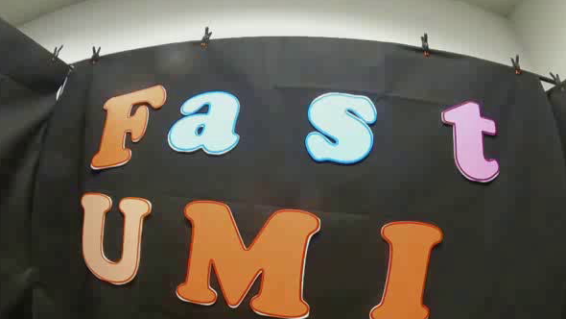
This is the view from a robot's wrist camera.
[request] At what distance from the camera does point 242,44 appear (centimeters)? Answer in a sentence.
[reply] From the viewpoint of this photo, point 242,44 is 98.6 centimeters away.
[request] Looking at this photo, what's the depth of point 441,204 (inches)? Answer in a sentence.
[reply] Point 441,204 sits 28.7 inches from the camera.
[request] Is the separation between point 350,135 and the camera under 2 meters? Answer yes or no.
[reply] yes
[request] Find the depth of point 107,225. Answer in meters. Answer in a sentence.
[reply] From the viewpoint of this photo, point 107,225 is 0.819 meters away.
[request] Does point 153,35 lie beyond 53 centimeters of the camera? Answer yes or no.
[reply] yes
